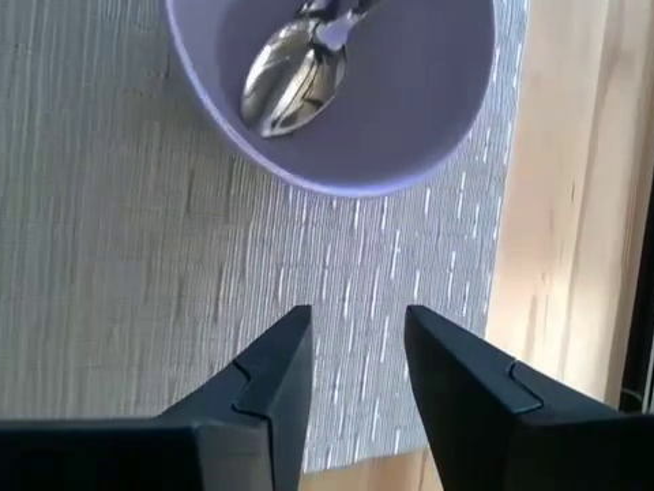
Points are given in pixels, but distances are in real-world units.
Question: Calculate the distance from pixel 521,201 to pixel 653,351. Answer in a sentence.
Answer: Going straight from pixel 521,201 to pixel 653,351 covers 21.5 cm.

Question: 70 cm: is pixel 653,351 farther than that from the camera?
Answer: No.

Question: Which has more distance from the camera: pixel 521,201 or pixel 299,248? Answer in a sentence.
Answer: In this photo, of pixel 299,248 and pixel 521,201, the more distant one is pixel 521,201.

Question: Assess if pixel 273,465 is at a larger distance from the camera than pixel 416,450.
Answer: No.

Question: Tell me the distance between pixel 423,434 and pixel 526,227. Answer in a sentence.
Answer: Pixel 526,227 lies at a distance from pixel 423,434 of about 17.3 cm.

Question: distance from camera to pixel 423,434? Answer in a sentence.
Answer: Pixel 423,434 has a depth from the camera of 31.3 cm.

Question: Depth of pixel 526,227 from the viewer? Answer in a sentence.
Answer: The picture puts pixel 526,227 at a depth of 34.1 cm.

